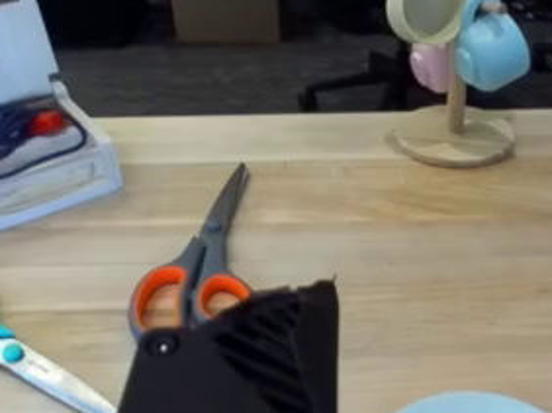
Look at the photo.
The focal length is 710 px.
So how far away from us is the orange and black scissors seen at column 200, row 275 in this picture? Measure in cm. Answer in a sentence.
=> The distance between the lens and the orange and black scissors seen at column 200, row 275 is 46.1 centimeters.
